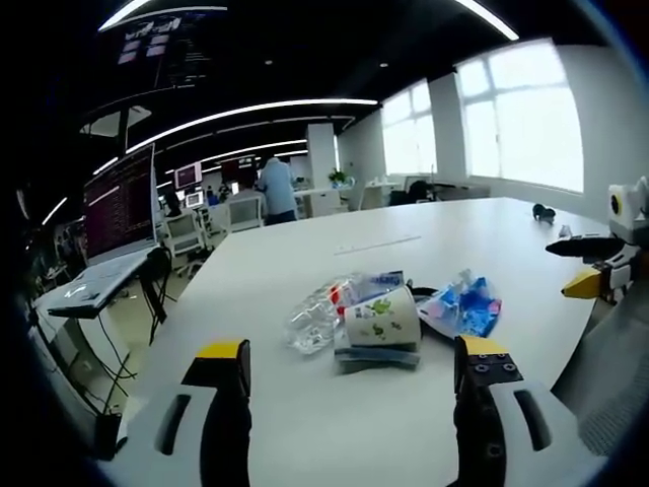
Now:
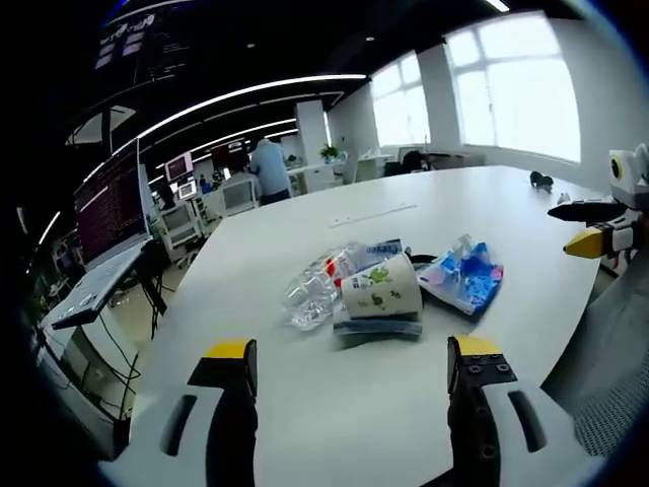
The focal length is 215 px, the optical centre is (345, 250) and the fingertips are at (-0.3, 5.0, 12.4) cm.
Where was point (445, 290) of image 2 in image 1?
[444, 323]
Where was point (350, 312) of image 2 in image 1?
[351, 340]
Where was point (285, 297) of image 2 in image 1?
[288, 321]
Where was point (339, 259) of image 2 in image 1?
[342, 288]
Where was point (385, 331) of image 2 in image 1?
[384, 359]
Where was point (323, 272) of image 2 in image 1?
[328, 299]
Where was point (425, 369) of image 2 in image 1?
[423, 395]
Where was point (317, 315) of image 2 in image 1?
[319, 340]
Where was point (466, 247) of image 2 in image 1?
[466, 281]
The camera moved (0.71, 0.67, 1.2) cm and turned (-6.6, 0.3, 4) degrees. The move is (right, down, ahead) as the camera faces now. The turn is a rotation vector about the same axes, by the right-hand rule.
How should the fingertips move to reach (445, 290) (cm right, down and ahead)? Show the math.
Match in image 1: (444, 323)
Lens distortion: too large to triangulate
Depth by eye ≈ 24.0 cm
Right of the camera ≈ 12.2 cm
Down from the camera ≈ 5.0 cm
Offset = (right, down, depth) - fingertips = (12.2, 5.0, 24.0) - (-0.3, 5.0, 12.4) = (12.5, 0.0, 11.6) cm
Between the fingers? no
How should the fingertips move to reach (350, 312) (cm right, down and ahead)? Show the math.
Match in image 1: (351, 340)
Lens distortion: small
Corrected for the turn = (351, 340) rotated by (6.6, -0.3, -4) degrees = (355, 312)
Disparity in x = 355 - 350 = 5 px, too small to triangulate
Depth by eye ≈ 23.4 cm
Right of the camera ≈ 0.5 cm
Down from the camera ≈ 7.1 cm
Offset = (right, down, depth) - fingertips = (0.5, 7.1, 23.4) - (-0.3, 5.0, 12.4) = (0.8, 2.1, 11.0) cm
Between the fingers? no
